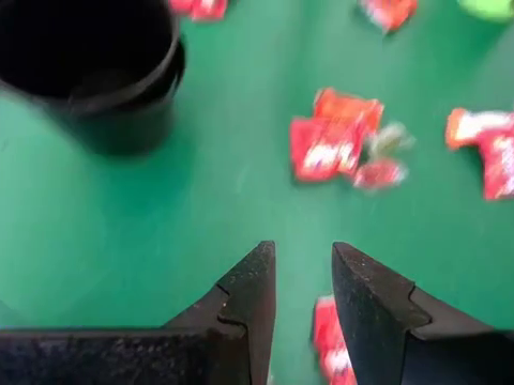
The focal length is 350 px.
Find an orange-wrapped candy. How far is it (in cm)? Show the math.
Location: (341, 107)
Edges: (315, 102), (380, 119)
Span in the image = sqrt((380 - 315)^2 + (119 - 102)^2) = 67 px
Physical span: about 7.6 cm
Distance = focal length * physical span / span in the image = 350 * 7.6 / 67 = 39.7 cm
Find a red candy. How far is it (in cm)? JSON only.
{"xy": [508, 143], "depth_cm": 37.9}
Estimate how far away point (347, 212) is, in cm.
35.3
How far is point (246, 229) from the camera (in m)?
0.334
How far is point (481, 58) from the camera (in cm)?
45.2
